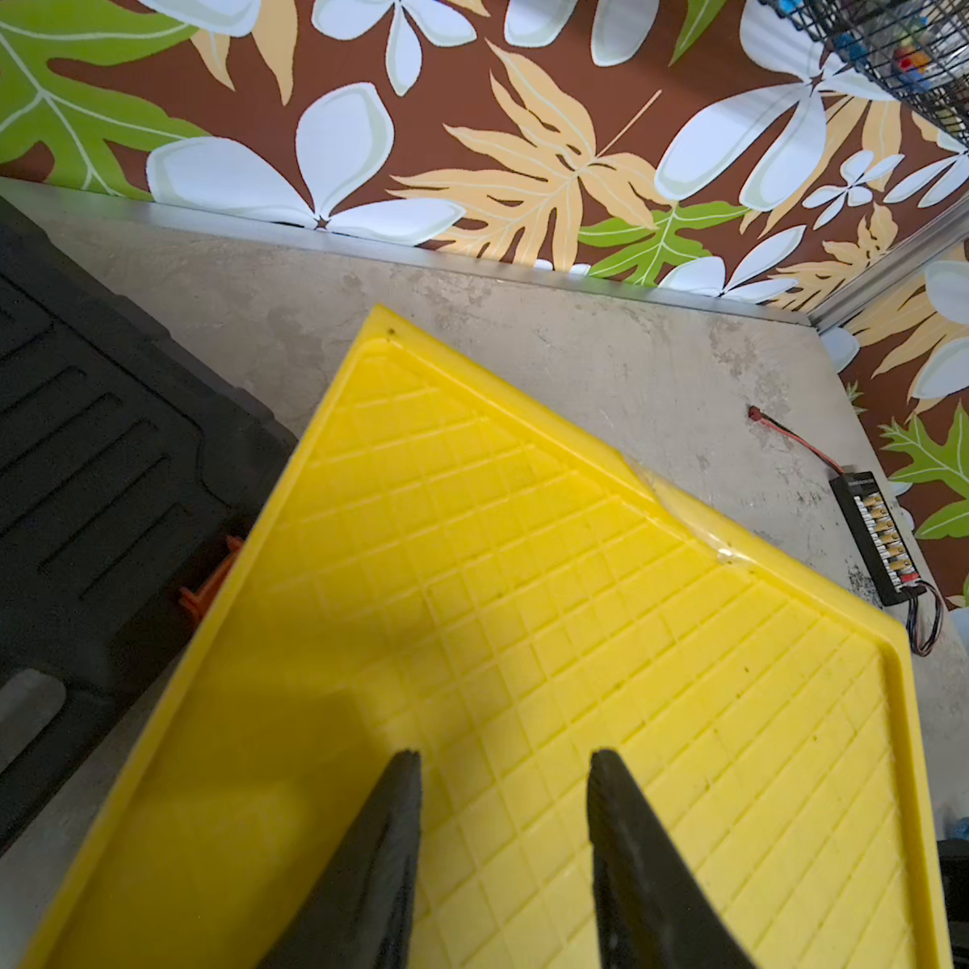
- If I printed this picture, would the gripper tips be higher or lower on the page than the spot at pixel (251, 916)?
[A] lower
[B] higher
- [B] higher
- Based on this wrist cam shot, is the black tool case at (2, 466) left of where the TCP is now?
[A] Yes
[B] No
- [A] Yes
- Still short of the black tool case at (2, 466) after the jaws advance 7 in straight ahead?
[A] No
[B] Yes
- [A] No
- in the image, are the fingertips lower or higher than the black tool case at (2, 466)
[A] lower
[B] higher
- [A] lower
